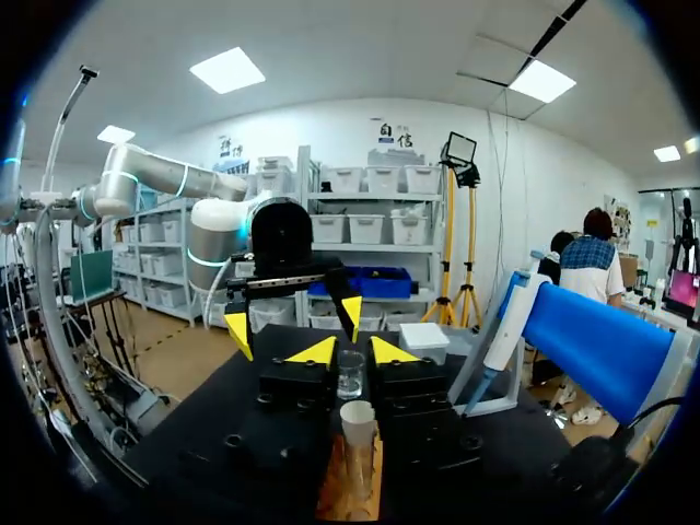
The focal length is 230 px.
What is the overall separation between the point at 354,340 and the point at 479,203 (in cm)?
250.8

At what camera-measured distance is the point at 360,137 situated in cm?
225.5

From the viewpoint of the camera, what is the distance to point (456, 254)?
2233mm

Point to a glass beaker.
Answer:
[351, 373]

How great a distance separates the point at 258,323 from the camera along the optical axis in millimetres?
1962

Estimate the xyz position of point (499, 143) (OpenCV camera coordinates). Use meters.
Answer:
(1.703, -1.331, 2.097)

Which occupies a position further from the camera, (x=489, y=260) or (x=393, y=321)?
(x=489, y=260)

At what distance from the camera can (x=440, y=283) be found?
2.015 metres

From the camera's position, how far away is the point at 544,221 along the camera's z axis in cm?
213.1

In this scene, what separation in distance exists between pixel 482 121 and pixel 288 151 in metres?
2.320

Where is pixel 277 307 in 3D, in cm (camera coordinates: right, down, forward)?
(-72.9, 48.1, 205.0)

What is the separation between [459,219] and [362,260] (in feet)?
3.648

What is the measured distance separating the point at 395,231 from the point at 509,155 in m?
1.832

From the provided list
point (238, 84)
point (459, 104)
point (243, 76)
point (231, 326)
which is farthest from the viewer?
point (459, 104)

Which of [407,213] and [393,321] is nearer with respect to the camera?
[407,213]

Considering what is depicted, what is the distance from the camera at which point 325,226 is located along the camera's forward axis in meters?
1.879

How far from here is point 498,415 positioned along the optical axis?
286 millimetres

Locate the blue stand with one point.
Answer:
(595, 343)

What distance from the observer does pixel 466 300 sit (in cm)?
188.4

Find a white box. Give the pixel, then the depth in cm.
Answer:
(424, 341), 50.0 cm
